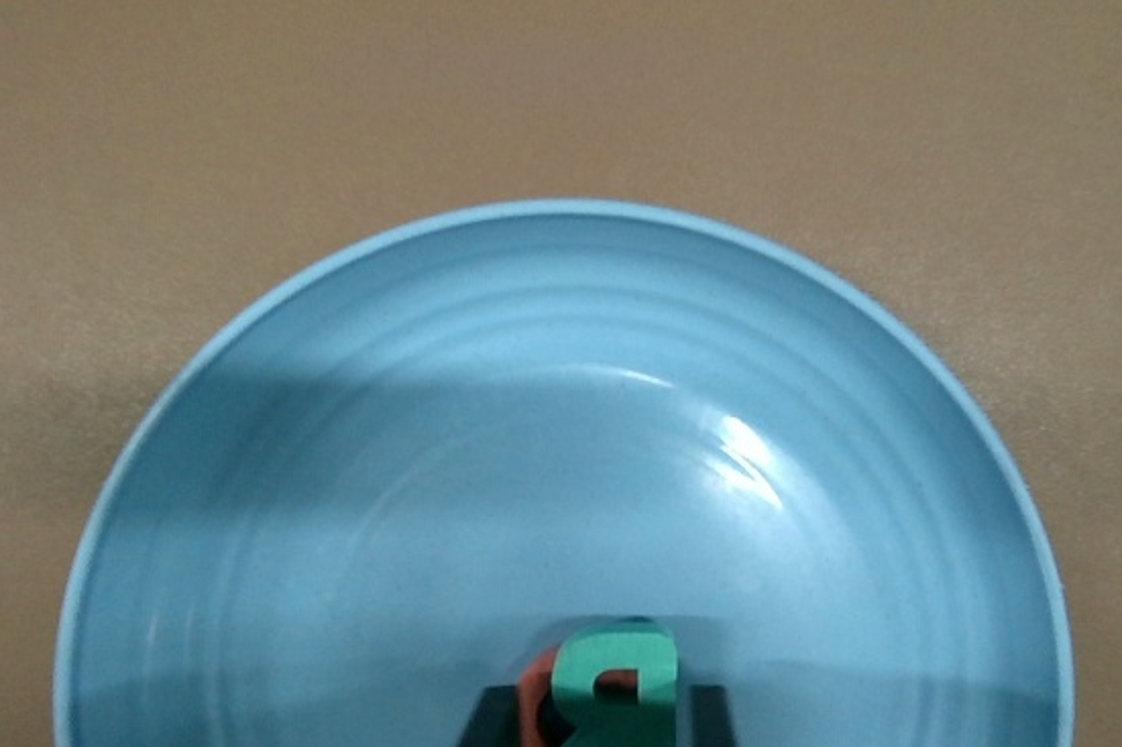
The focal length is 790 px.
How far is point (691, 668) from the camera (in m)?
0.173
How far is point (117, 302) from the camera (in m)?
0.175
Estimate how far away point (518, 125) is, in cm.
17.4
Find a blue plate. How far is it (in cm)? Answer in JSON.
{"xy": [510, 426], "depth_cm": 17.0}
